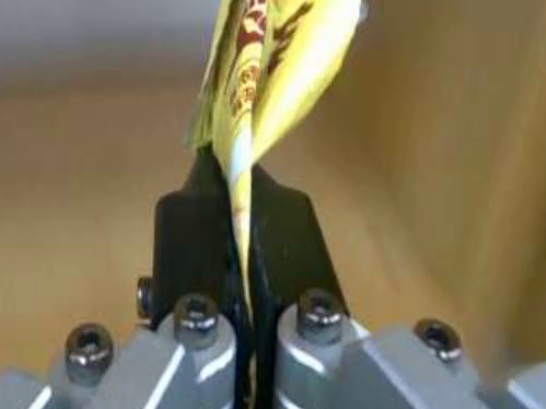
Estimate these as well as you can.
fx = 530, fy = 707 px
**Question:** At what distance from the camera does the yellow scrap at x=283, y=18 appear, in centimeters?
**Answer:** 12.1

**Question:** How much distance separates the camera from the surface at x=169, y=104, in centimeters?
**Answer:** 36.1

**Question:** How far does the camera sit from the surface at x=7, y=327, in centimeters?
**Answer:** 29.5

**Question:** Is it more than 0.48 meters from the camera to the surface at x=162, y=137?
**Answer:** No.

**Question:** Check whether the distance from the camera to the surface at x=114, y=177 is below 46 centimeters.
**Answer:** Yes.

